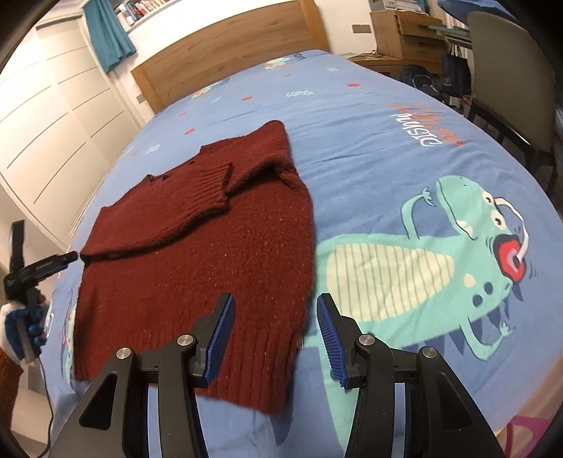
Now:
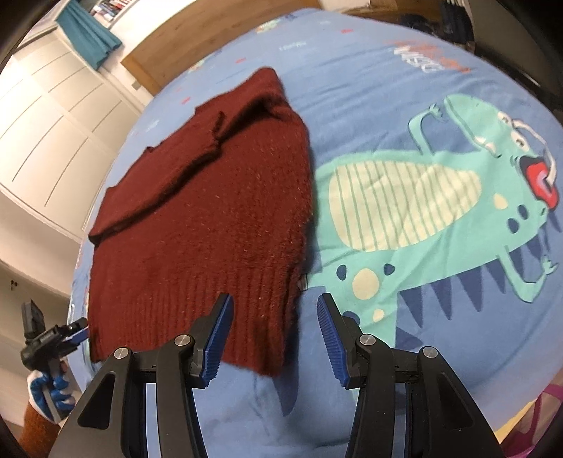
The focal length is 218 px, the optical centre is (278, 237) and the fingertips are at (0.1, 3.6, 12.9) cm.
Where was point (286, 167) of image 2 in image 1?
[293, 241]
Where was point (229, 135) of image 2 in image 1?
[237, 191]
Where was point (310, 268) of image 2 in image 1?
[307, 331]
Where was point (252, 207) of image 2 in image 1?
[259, 273]
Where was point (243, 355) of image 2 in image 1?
[246, 397]
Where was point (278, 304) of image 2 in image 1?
[282, 361]
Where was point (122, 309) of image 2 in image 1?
[116, 339]
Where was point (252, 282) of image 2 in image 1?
[258, 340]
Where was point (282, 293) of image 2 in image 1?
[285, 353]
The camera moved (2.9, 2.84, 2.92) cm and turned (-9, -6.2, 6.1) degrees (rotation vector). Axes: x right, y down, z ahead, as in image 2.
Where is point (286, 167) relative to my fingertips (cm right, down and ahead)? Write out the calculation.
Same point in image 1: (293, 241)
Lens distortion: too large to triangulate
Estimated depth ≈ 18.4 cm
Right of the camera ≈ 0.7 cm
Down from the camera ≈ -6.1 cm
From the fingertips = (right, down, depth) − fingertips = (0.7, -6.1, 18.4) − (0.1, 3.6, 12.9) = (0.6, -9.7, 5.5) cm
Would the fingertips close on that exact spot? no
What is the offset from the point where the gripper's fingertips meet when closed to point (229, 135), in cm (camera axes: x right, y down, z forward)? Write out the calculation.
Same point in image 1: (237, 191)
Lens distortion: too large to triangulate
Estimated depth ≈ 25.8 cm
Right of the camera ≈ -6.4 cm
Down from the camera ≈ -13.3 cm
From the fingertips = (right, down, depth) − fingertips = (-6.4, -13.3, 25.8) − (0.1, 3.6, 12.9) = (-6.5, -16.9, 12.9) cm
Would the fingertips close on that exact spot? no
